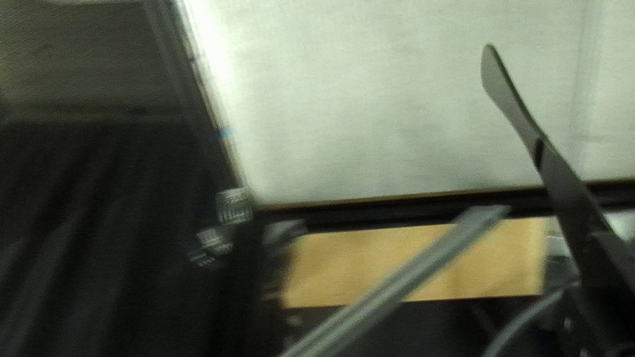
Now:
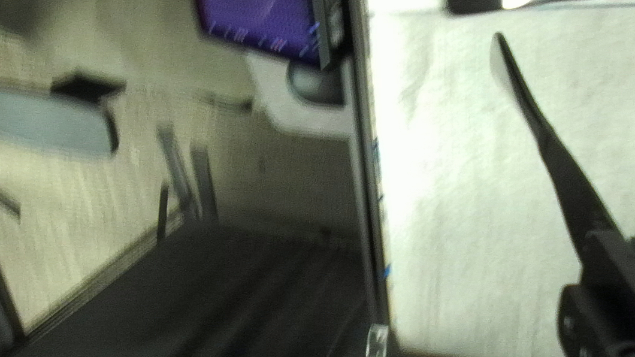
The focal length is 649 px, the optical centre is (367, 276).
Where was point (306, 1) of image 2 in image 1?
out of view
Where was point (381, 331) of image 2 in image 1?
[233, 194]
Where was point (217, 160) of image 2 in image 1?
out of view
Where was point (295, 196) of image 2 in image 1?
[92, 76]
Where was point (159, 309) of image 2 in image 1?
out of view
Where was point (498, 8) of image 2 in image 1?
out of view
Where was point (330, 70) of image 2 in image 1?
out of view
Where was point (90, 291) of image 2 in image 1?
out of view
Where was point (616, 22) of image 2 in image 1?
out of view
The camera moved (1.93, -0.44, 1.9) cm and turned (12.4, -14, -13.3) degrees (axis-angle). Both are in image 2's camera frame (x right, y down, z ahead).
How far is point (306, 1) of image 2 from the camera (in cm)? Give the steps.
Match in image 1: out of view, so can't triangulate
Depth ≈ 46.7 cm
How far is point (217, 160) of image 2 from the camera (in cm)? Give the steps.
Match in image 1: out of view, so can't triangulate
Depth ≈ 170.0 cm
